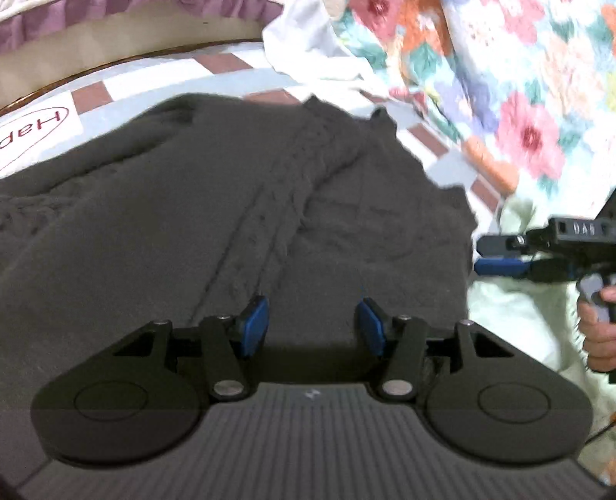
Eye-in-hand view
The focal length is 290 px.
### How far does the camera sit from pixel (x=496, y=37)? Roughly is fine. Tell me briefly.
About 34 cm.

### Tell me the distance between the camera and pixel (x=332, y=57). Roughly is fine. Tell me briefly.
45 cm, roughly.

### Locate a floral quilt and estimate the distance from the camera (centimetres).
(x=501, y=77), 37 cm

